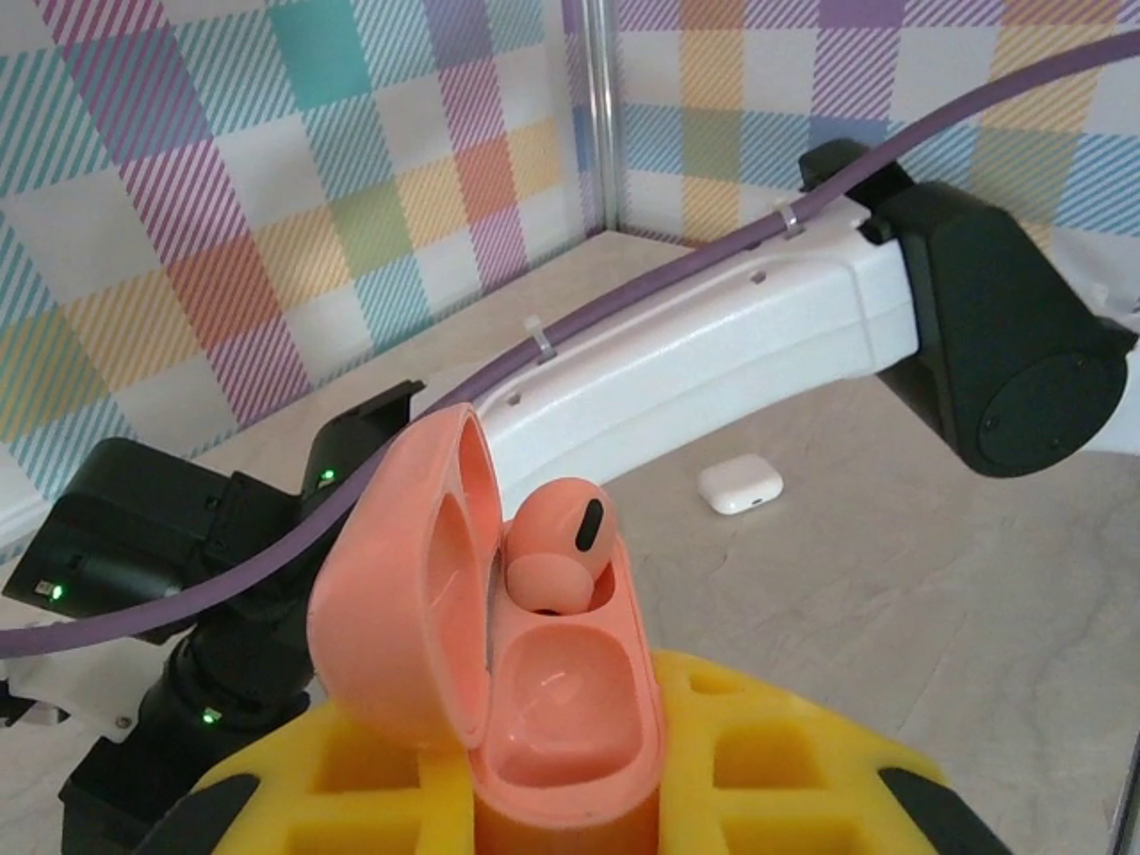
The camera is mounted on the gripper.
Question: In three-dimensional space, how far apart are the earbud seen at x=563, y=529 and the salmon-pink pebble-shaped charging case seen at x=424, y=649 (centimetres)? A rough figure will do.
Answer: roughly 4 centimetres

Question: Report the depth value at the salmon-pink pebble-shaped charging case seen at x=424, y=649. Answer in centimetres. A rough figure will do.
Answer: About 6 centimetres.

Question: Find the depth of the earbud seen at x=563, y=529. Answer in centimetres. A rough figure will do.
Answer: It's 9 centimetres away.

